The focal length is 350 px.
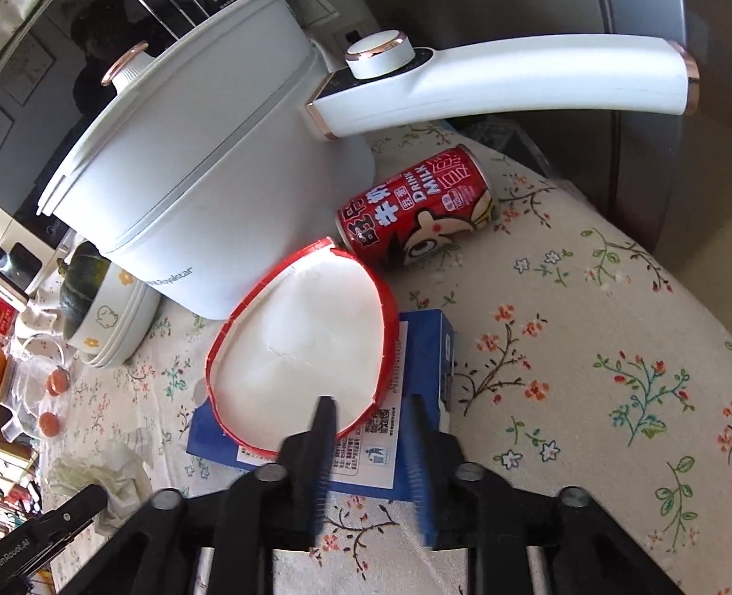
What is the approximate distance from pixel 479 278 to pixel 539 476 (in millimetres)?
107

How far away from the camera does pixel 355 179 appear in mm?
215

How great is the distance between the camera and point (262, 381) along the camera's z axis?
0.14 metres

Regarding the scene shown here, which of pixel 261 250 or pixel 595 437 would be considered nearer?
pixel 595 437

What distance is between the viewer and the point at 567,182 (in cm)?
33.8

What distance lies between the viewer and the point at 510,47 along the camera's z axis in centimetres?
12.1

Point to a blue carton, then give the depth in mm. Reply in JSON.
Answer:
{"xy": [416, 371], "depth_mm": 145}

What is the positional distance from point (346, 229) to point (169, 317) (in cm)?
22.6

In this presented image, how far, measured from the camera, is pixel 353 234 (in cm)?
18.3

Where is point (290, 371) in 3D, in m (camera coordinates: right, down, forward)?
(-0.030, 0.029, 0.136)

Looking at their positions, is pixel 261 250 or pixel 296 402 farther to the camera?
pixel 261 250

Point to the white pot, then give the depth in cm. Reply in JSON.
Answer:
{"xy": [204, 183], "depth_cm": 15.2}

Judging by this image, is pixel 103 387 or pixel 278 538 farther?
pixel 103 387

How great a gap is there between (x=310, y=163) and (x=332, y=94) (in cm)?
4.0

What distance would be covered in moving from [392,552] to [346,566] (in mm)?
26

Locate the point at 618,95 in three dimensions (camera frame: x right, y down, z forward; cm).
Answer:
(11.2, -9.2, 10.6)

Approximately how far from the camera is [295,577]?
0.14m

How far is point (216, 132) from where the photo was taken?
141 millimetres

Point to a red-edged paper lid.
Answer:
(298,342)

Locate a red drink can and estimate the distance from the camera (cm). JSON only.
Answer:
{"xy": [418, 210], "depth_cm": 17.4}

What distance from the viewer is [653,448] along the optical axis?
101 millimetres
